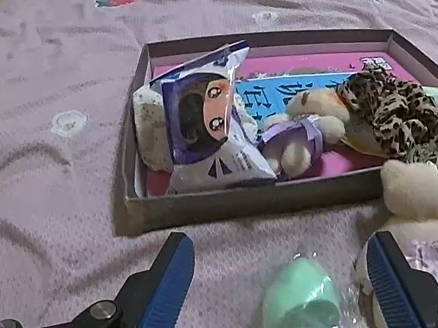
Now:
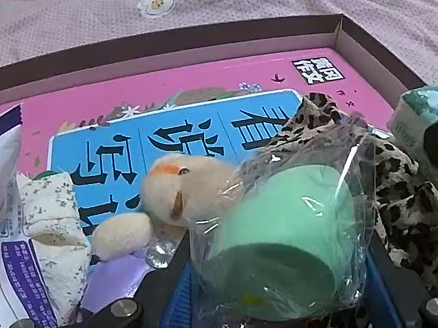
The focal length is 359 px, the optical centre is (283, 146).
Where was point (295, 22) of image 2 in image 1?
[361, 33]
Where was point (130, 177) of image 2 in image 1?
[267, 105]
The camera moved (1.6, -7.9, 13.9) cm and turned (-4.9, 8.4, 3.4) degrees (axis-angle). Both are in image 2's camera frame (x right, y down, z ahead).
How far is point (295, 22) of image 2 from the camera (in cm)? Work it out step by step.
Same point in image 1: (361, 33)
Lens distortion: too large to triangulate
Estimated depth: about 27.7 cm
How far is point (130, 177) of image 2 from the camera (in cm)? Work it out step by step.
Same point in image 1: (267, 105)
Lens distortion: too large to triangulate
Estimated depth: about 17.8 cm
